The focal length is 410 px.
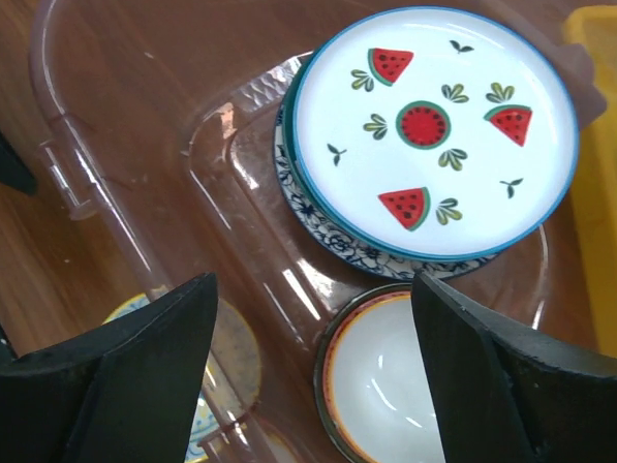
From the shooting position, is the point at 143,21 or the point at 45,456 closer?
the point at 45,456

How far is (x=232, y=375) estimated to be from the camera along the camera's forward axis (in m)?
0.192

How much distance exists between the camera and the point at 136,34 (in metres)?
0.403

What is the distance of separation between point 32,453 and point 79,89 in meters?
0.223

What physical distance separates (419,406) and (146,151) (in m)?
0.313

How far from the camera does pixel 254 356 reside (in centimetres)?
28.8

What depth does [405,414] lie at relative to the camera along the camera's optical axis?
0.269 metres

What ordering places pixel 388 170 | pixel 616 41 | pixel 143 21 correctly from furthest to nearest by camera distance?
1. pixel 143 21
2. pixel 616 41
3. pixel 388 170

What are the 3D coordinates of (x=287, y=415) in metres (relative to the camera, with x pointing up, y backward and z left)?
(-0.149, -0.327, 0.017)

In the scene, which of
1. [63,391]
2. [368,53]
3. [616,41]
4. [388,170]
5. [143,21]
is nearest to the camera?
[63,391]

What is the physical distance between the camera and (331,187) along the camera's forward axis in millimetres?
291

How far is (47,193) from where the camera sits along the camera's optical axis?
36.8 cm

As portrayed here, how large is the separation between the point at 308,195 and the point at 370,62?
0.122 m

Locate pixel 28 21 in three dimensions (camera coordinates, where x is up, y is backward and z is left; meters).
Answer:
(0.209, -0.406, 0.278)

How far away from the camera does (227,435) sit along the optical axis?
182mm

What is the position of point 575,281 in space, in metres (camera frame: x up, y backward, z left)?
(-0.044, -0.347, -0.233)

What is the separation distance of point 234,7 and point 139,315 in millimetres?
396

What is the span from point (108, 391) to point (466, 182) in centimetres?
27.2

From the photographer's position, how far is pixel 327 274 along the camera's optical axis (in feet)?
1.151

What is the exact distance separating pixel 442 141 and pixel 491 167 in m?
0.040

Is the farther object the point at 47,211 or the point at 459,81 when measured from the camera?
the point at 47,211

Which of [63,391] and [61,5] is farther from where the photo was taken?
[61,5]

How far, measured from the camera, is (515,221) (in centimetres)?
27.7
